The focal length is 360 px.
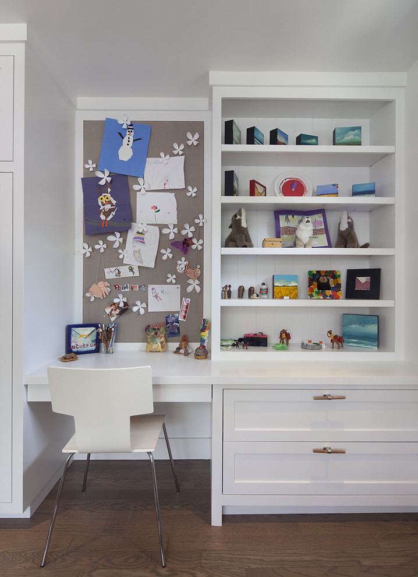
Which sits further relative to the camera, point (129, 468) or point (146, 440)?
point (129, 468)

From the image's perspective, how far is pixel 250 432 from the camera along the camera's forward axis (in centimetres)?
183

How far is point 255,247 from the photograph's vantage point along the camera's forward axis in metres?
2.46

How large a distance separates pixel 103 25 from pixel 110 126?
0.74 metres

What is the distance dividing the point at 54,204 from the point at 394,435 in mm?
2289

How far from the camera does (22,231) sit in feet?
5.93

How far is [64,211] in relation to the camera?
232cm

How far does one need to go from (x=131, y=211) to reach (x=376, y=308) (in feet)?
5.89

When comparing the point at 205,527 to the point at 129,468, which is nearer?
the point at 205,527

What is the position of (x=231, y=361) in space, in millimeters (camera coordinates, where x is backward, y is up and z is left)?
(-2145, -437, -138)

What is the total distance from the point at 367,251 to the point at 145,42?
1.69 metres

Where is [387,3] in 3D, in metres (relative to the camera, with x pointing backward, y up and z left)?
(-1.59, 1.26, -0.79)

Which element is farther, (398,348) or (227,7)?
(398,348)

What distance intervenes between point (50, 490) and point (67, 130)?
7.37ft

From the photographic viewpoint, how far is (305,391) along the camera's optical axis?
184 cm

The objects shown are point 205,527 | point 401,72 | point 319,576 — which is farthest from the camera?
point 401,72

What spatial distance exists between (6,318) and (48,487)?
3.49 feet

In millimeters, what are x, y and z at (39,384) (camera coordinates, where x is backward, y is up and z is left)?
(-1838, -494, 867)

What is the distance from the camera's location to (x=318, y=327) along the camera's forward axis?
2.47 metres

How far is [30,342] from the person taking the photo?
189cm

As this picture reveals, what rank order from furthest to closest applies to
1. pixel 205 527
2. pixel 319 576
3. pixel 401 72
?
1. pixel 401 72
2. pixel 205 527
3. pixel 319 576

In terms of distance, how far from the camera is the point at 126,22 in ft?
5.67

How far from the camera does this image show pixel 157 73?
7.06 feet
